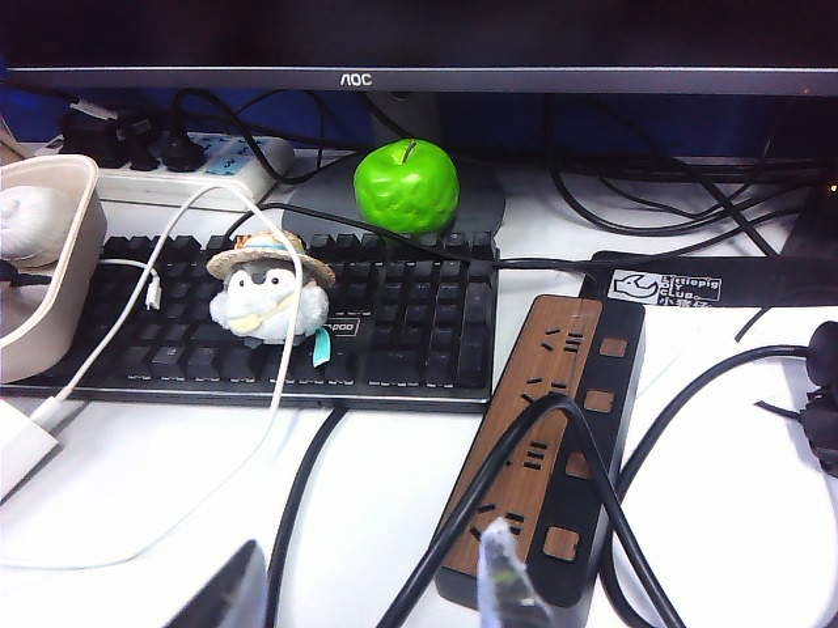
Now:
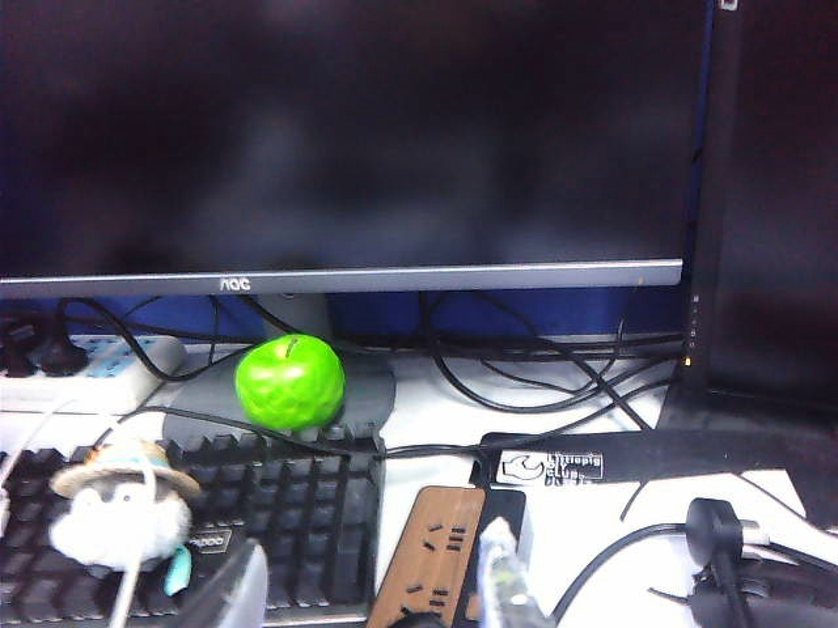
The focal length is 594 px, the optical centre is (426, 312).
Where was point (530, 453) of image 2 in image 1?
[644, 273]
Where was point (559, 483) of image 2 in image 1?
[673, 303]
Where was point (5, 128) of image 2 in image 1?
out of view
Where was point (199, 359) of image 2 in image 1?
[308, 163]
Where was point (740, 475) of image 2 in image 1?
out of view
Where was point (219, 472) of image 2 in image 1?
[346, 268]
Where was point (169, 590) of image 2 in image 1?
[315, 363]
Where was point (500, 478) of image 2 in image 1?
[612, 294]
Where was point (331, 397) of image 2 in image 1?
[447, 205]
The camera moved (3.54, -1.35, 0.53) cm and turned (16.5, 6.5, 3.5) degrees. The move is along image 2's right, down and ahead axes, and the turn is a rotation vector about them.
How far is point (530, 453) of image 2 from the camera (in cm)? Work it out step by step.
In image 1: (644, 273)
Lens distortion: small
Corrected for the turn = (644, 273) rotated by (-16.5, -6.5, -3.5) degrees = (576, 434)
Shift in x = 576 − 530 = 46 px
Pixels from centre = 576 − 426 = 150 px
Depth = (focal length × move right − pixels from centre × move ahead) ÷ shift = (594 × 3.54 − 150 × 0.53) ÷ 46 = (2102.76 − 79.5) ÷ 46 = 2023.26 ÷ 46 = 44.0 cm
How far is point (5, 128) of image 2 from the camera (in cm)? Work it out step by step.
In image 1: out of view, so can't triangulate
Estimated depth ≈ 40.9 cm
